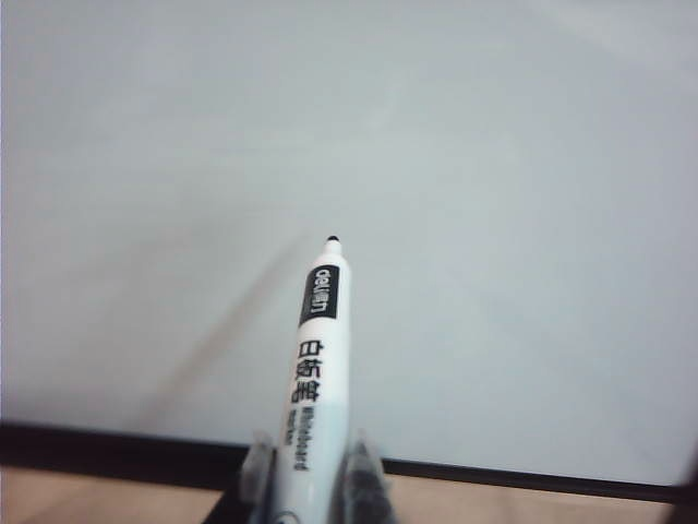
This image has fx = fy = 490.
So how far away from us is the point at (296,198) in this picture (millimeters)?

257

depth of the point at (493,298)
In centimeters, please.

26.3

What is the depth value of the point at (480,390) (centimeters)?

29.5

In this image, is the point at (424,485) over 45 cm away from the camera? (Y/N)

N

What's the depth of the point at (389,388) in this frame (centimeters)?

30.3

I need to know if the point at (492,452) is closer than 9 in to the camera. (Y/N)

N

